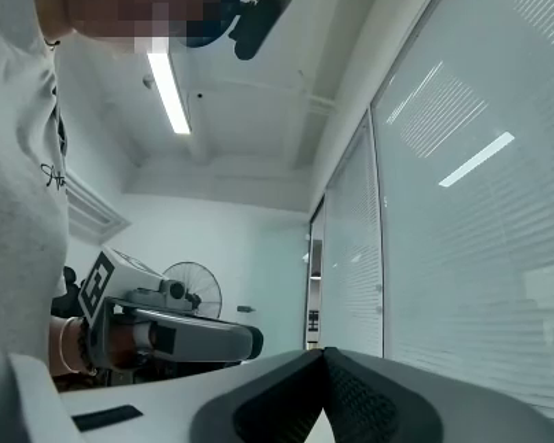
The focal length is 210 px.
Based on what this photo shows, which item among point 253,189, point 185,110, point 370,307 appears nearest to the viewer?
point 370,307

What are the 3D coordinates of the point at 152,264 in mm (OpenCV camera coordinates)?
(-1712, 535, 2713)

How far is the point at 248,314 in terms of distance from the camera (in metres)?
2.486

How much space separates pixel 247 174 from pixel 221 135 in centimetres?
71.8

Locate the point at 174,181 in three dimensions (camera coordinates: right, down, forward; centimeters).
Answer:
(-161.1, -63.4, 324.7)

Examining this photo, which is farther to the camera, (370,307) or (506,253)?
(370,307)

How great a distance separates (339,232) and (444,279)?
3.596ft

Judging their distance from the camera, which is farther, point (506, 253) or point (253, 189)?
point (253, 189)

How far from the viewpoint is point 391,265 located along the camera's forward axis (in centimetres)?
76.0

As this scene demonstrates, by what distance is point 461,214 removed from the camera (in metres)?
0.435

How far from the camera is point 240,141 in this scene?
3226 millimetres

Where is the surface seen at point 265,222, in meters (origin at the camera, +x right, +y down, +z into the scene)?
(-0.168, 0.018, 2.998)

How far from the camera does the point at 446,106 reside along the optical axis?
1.714 feet

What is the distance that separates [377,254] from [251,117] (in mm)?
2600

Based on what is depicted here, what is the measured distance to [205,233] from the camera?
2905 millimetres

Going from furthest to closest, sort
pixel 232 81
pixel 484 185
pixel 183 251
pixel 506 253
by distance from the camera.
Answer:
pixel 183 251 > pixel 232 81 > pixel 484 185 > pixel 506 253

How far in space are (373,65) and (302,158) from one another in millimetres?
2212

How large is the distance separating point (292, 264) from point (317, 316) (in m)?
0.771

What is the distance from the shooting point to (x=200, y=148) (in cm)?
315.1

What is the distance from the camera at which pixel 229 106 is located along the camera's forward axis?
8.605ft

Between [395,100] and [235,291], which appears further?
[235,291]

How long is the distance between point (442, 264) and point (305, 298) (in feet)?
7.453

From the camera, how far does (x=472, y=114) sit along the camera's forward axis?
408 mm
